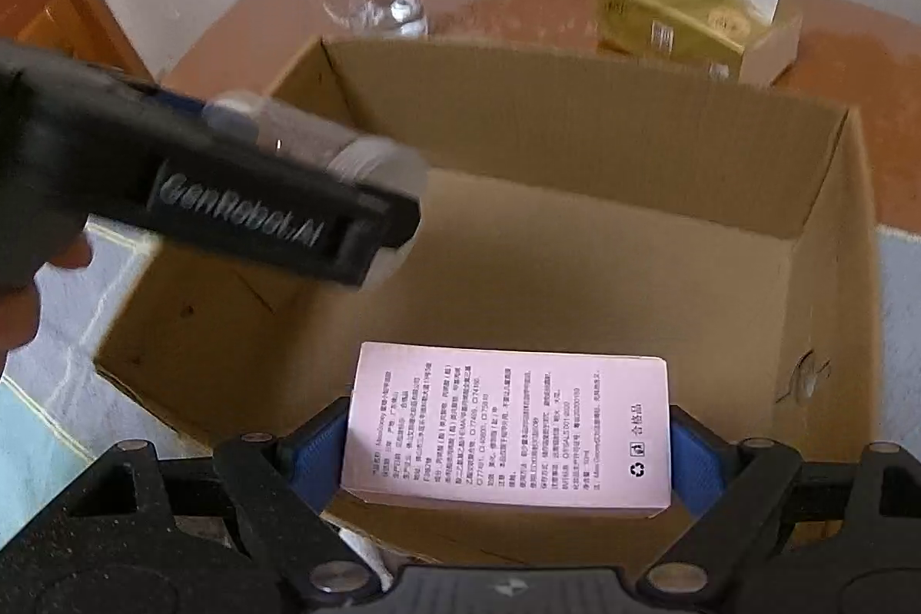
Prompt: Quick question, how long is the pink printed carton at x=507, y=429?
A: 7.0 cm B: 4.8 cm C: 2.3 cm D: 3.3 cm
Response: A

